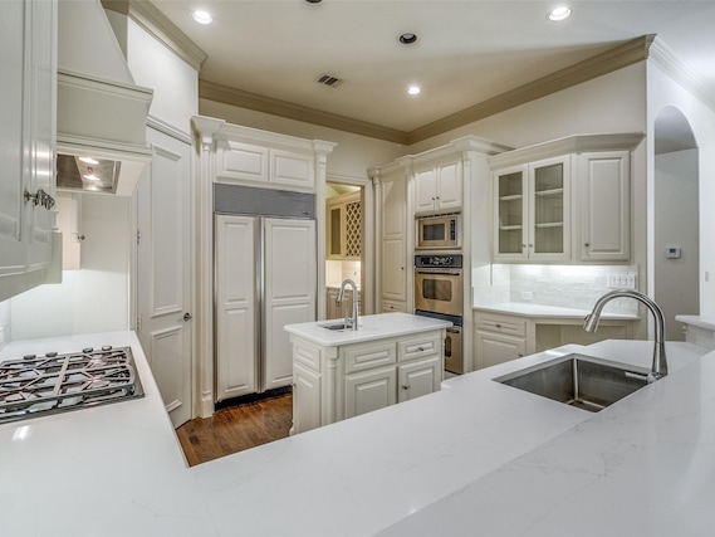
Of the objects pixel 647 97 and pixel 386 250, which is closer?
pixel 647 97

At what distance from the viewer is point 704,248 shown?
3735 mm

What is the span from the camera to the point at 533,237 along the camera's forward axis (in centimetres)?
350

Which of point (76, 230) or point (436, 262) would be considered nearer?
point (76, 230)

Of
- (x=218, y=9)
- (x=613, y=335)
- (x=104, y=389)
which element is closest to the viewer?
(x=104, y=389)

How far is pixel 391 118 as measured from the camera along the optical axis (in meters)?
4.56

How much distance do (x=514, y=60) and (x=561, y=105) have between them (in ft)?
2.13

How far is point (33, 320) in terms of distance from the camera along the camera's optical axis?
82.4 inches

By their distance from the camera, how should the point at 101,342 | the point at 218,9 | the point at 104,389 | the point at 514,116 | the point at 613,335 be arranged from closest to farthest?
the point at 104,389, the point at 101,342, the point at 218,9, the point at 613,335, the point at 514,116

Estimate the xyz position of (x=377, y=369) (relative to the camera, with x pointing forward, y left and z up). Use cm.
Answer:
(236, -12, -63)

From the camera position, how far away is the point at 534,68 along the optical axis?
3.41 m

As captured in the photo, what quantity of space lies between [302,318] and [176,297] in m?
1.18

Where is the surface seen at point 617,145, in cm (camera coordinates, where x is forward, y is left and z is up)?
(304, -208, 98)

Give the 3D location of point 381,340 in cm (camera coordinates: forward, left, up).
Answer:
(236, -15, -45)

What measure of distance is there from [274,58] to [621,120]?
2914 millimetres

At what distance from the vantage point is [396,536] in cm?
43

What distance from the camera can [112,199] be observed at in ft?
7.62

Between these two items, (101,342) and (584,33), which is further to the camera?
(584,33)

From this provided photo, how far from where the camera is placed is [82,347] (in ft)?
6.34

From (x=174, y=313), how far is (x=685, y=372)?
293cm

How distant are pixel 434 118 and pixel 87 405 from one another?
444 centimetres

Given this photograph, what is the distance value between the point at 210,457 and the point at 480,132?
399cm

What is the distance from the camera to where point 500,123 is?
4011 mm
